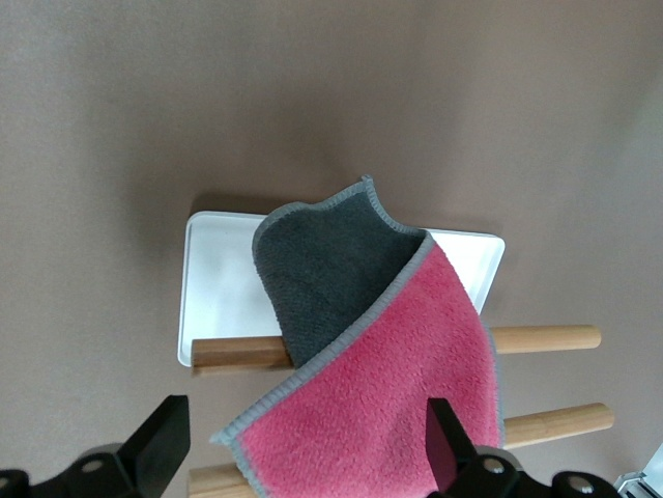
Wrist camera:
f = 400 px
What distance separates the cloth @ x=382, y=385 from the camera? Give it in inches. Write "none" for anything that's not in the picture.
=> 6.4
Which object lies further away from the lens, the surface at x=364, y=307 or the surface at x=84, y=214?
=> surface at x=84, y=214
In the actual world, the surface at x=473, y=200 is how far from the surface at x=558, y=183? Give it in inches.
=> 3.3
